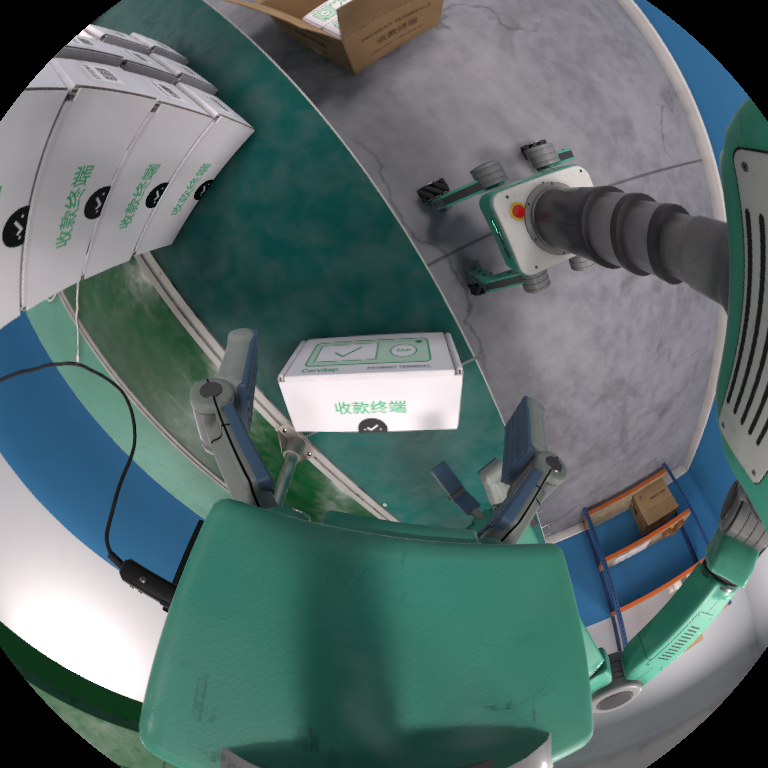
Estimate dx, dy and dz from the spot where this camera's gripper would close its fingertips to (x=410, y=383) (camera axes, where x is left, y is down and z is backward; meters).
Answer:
(-0.024, 0.000, -0.166)

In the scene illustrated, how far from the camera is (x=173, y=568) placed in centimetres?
127.3

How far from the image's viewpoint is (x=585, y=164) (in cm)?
66.7

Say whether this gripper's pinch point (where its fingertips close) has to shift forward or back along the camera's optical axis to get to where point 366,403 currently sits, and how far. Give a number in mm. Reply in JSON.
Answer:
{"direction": "forward", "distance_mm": 184}

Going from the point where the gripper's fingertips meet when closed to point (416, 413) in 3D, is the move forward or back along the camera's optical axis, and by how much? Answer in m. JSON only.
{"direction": "forward", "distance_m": 0.188}

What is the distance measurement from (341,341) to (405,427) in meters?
0.14

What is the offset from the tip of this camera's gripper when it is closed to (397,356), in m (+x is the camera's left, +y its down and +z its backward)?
(-0.011, -0.030, -0.187)

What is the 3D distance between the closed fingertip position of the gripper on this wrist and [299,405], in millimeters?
219

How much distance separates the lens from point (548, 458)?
0.291ft

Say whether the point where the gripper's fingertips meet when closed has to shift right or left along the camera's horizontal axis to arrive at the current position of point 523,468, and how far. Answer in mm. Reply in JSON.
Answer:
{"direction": "right", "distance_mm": 52}

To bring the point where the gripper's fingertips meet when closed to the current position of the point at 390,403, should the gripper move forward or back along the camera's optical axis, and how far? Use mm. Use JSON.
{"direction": "forward", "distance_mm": 182}

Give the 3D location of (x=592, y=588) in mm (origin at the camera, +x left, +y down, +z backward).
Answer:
(-1942, 1905, -1590)

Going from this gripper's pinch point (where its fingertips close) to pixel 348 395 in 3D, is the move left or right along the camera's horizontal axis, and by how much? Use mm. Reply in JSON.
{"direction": "left", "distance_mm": 43}

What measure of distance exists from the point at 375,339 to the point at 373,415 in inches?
3.95

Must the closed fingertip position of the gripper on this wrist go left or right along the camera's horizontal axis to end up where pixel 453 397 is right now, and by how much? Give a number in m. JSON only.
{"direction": "right", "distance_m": 0.072}

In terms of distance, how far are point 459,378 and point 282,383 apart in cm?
19.4

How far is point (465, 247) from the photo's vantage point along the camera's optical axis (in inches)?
37.34

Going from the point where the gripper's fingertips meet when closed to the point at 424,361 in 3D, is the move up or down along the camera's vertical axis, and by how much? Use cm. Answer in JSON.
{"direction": "up", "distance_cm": 2.4}

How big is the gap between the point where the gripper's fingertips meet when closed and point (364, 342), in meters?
0.23

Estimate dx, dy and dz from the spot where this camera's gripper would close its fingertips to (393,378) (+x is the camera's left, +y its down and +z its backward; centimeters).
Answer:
(-0.6, -0.5, -16.3)
